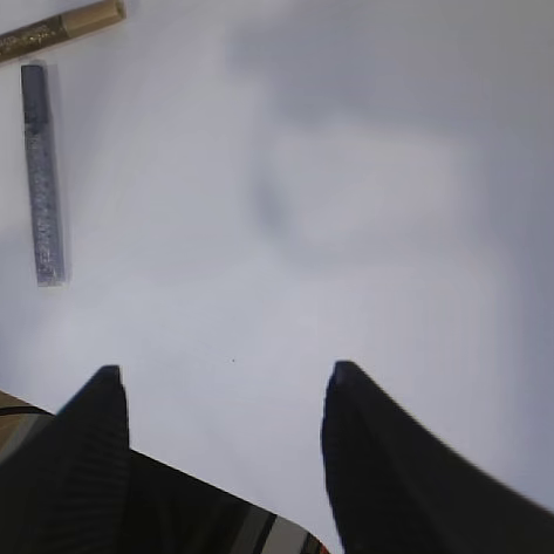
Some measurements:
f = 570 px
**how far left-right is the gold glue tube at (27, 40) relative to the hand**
left by 10.7 cm

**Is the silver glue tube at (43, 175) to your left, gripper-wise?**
yes

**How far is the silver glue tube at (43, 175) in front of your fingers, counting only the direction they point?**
23.7 cm

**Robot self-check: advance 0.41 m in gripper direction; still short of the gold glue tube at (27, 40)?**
no

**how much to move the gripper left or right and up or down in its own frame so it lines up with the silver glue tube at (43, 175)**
left by 10.2 cm, then down by 2.3 cm

